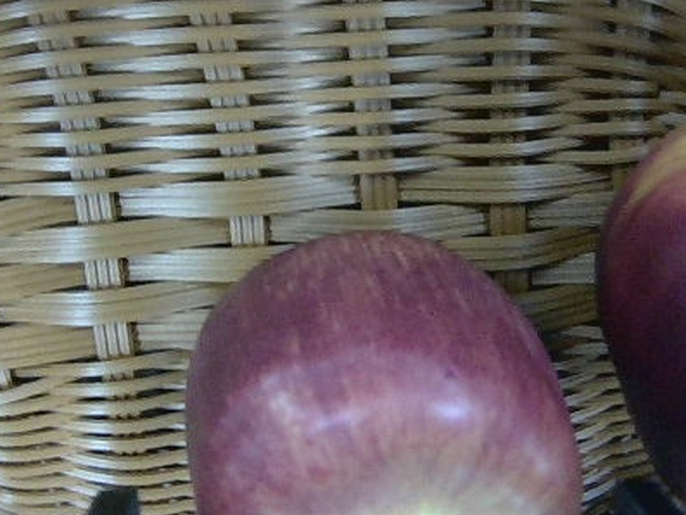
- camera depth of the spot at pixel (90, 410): 0.202 meters
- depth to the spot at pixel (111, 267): 0.188 meters
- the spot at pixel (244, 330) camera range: 0.149 meters
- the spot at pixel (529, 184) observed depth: 0.191 meters
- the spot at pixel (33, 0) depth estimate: 0.166 meters
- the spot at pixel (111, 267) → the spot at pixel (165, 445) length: 0.051 meters
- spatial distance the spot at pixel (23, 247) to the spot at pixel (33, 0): 0.056 meters
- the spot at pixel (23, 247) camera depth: 0.185 meters
